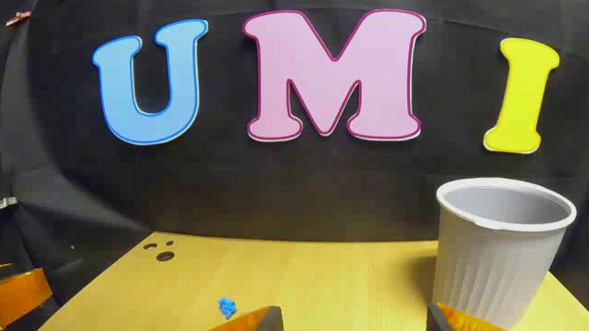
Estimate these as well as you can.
Operator: What is the true 3D distance from the surface at (319, 12) to the surface at (330, 312)? Use mm.
Robot: 691
Operator: How far is the surface at (319, 12) from me, looking through this camera? Use mm.
Robot: 556
Operator: What's the as-the-crow-flies distance from the surface at (531, 103) to the surface at (341, 294)? Use mm.
Robot: 684
Operator: Tell me how far into the scene the surface at (330, 312) sits, measured from the camera. Use mm.
Robot: 473
Operator: What's the distance from my viewpoint to the surface at (288, 257)? Use mm.
Robot: 695
Operator: What's the distance to the surface at (375, 104) from the camera position? Use mm.
Robot: 606
Operator: How far from the camera would you say the surface at (531, 103) is? Use mm.
Robot: 528
